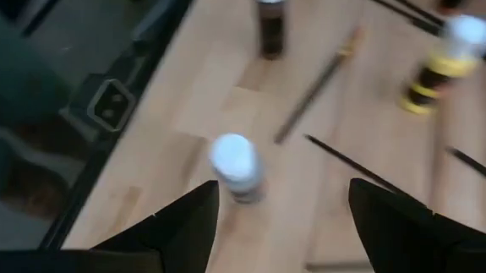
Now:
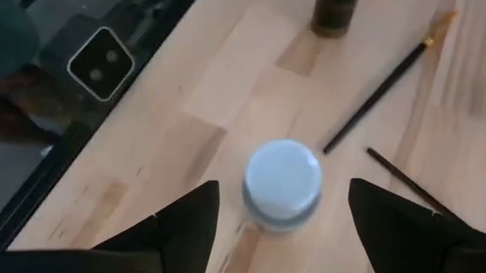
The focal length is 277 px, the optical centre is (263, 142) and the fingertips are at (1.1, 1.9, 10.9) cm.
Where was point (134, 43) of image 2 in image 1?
[130, 86]
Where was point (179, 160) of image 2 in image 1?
[175, 164]
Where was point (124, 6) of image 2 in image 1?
[121, 60]
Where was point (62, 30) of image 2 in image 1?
[82, 87]
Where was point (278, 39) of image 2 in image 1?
[234, 67]
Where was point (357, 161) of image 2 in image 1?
[301, 145]
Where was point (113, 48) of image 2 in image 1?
[118, 93]
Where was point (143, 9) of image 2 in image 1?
[133, 59]
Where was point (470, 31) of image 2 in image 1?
[376, 40]
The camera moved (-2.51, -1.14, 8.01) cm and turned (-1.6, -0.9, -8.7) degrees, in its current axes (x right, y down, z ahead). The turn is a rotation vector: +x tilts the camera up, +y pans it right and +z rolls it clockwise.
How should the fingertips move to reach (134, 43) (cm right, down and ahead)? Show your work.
In image 1: (130, 86)
Lens distortion: small
Corrected for the turn = (130, 86) rotated by (1.6, 0.9, 8.7) degrees = (145, 59)
Parallax in y = 59 - 43 = 16 px
Pixels from centre = 59 - 142 = -83 px
Depth = (focal length × move down - pixels from centre × move ahead) / parallax = (277 × (-1.14) - (-83) × 8.01) / 16 = (-315.78 - (-664.83)) / 16 = 349.05 / 16 = 21.8 cm
Right of the camera ≈ -10.3 cm
Down from the camera ≈ -7.9 cm
From the fingertips = (right, down, depth) - fingertips = (-10.3, -7.9, 21.8) - (1.1, 1.9, 10.9) = (-11.4, -9.8, 10.9) cm
Between the fingers? no
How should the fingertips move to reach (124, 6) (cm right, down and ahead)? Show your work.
In image 1: (121, 60)
Lens distortion: small
Corrected for the turn = (121, 60) rotated by (1.6, 0.9, 8.7) degrees = (140, 32)
Parallax in y = 32 - 6 = 26 px
Pixels from centre = 32 - 142 = -110 px
Depth = (focal length × move down - pixels from centre × move ahead) / parallax = (277 × (-1.14) - (-110) × 8.01) / 26 = (-315.78 - (-881.1)) / 26 = 565.32 / 26 = 21.7 cm
Right of the camera ≈ -11.0 cm
Down from the camera ≈ -10.8 cm
From the fingertips = (right, down, depth) - fingertips = (-11.0, -10.8, 21.7) - (1.1, 1.9, 10.9) = (-12.1, -12.7, 10.8) cm
Between the fingers? no
